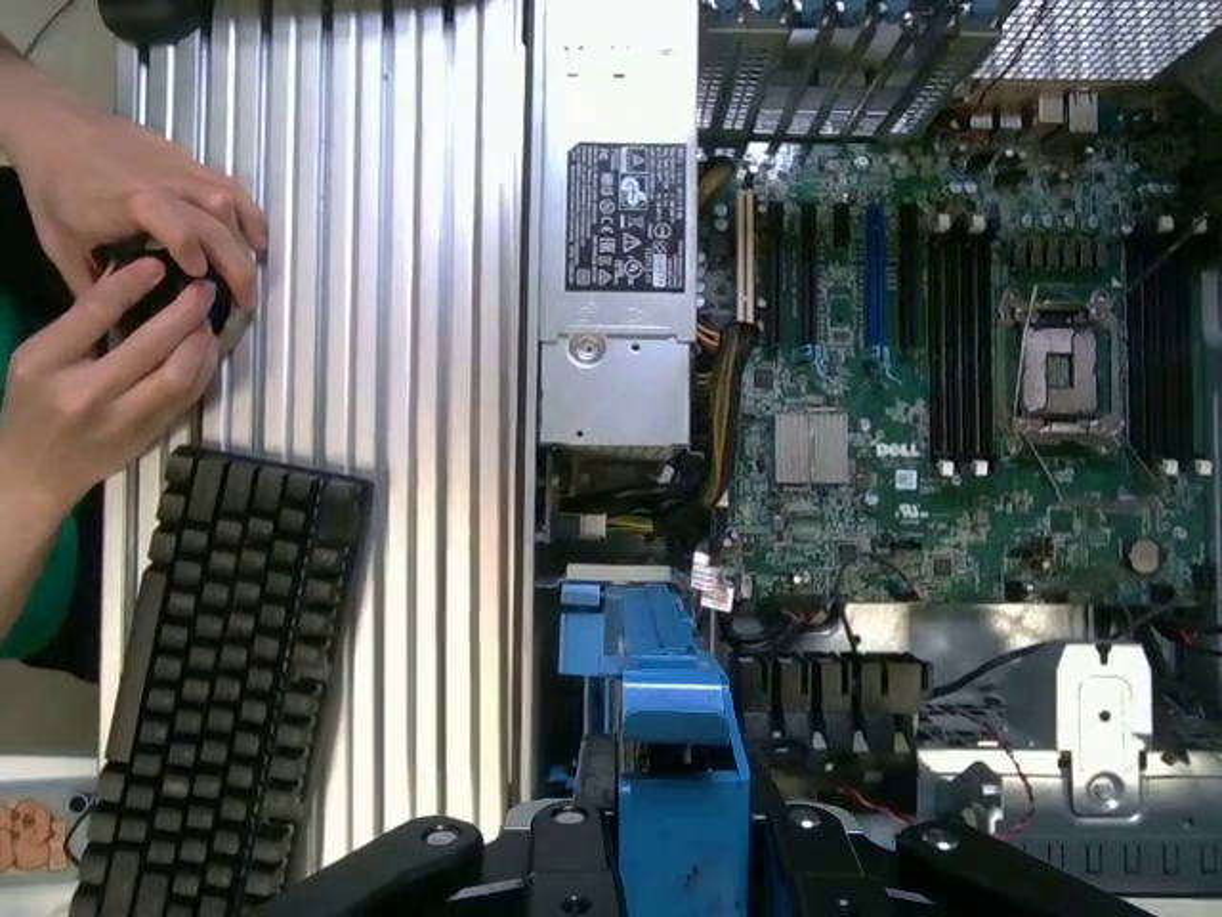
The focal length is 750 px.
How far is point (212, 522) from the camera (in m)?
0.45
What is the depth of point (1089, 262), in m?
0.45
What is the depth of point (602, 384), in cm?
31.2
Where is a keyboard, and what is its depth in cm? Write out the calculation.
Location: (230, 671)
Edges: (123, 677), (318, 718)
Apparent size = √((318 − 123)² + (718 − 677)²) = 199 px
True size ≈ 11.7 cm
Distance from the camera = focal length × true size / apparent size = 750 × 11.7 / 199 = 44.1 cm
